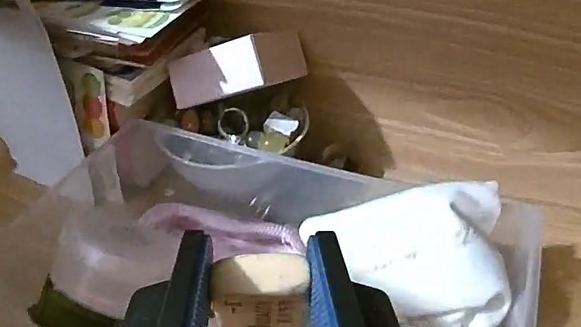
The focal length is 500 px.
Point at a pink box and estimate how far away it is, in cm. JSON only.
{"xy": [260, 60], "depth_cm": 30.8}
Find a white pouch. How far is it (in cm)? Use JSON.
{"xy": [421, 245], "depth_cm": 22.5}
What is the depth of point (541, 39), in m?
0.283
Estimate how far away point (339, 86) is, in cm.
36.9
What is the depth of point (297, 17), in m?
0.356
